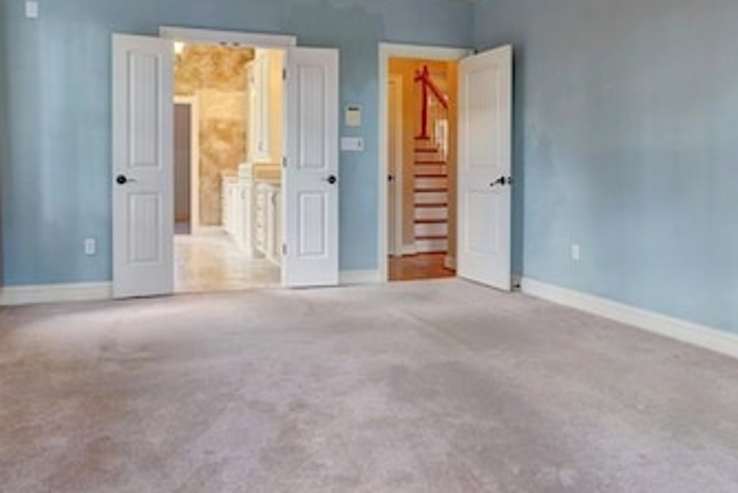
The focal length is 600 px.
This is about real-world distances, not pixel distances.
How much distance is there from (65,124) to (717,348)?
4769mm

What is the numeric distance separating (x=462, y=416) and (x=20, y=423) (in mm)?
1838

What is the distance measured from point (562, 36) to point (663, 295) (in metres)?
2.11

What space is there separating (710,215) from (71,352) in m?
3.81

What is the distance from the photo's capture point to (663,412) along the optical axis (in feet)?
9.07

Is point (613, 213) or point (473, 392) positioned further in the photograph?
point (613, 213)

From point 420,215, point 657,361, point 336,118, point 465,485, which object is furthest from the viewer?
point 420,215

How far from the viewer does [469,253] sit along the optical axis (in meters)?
5.76

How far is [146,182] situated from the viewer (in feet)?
15.8

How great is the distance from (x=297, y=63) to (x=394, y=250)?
3100mm

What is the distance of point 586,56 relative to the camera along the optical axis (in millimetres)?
4454

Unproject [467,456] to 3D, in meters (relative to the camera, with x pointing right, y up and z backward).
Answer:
(0.36, -0.75, -2.33)

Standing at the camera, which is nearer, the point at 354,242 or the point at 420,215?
the point at 354,242

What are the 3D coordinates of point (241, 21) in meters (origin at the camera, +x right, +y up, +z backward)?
(-1.10, 1.96, -4.96)

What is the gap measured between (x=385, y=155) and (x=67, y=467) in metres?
3.97

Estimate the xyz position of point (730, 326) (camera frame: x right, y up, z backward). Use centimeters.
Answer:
(206, -43, -359)

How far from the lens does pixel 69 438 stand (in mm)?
2416

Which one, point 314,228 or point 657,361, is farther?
point 314,228

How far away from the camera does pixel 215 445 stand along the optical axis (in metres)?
2.38

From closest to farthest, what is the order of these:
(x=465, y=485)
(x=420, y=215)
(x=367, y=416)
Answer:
(x=465, y=485), (x=367, y=416), (x=420, y=215)

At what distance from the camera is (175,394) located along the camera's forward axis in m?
2.87

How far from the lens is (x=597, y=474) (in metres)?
2.21

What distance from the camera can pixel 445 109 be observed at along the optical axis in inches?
325
